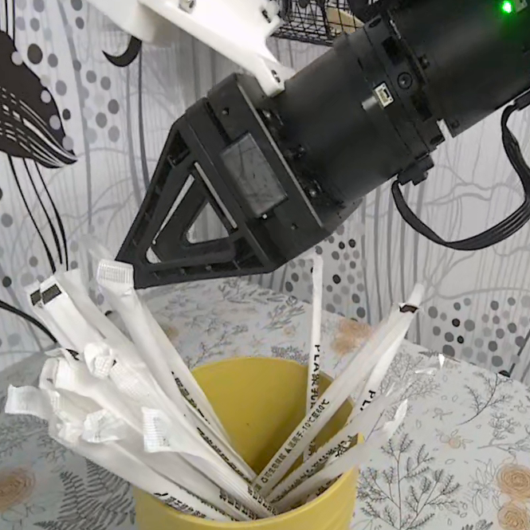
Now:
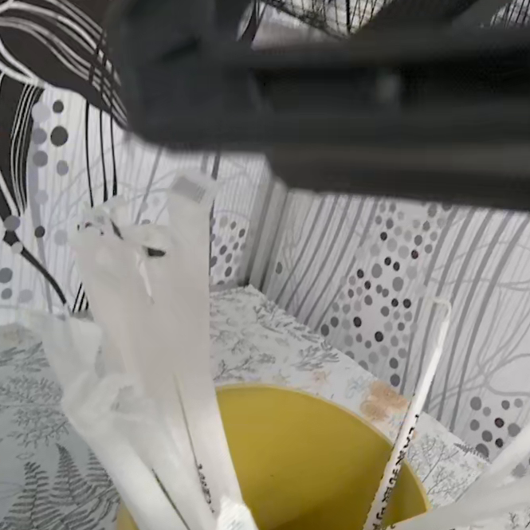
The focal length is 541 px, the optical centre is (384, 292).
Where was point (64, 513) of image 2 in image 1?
[102, 501]
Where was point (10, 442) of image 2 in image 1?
[42, 462]
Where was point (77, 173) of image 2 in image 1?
[22, 220]
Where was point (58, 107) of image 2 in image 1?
out of view
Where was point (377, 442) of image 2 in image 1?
[315, 377]
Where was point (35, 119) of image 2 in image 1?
out of view
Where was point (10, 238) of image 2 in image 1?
out of view
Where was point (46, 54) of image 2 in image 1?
out of view
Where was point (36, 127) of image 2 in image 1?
out of view
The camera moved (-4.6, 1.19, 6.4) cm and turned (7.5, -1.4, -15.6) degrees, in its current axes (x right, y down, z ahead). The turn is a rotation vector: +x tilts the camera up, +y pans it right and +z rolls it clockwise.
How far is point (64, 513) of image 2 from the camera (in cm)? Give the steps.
In image 1: (102, 501)
Lens distortion: small, but non-square pixels can throw off triangulation
Estimated depth ≈ 33.1 cm
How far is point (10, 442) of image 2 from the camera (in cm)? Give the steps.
In image 1: (42, 462)
Lens distortion: small, but non-square pixels can throw off triangulation
Estimated depth ≈ 36.0 cm
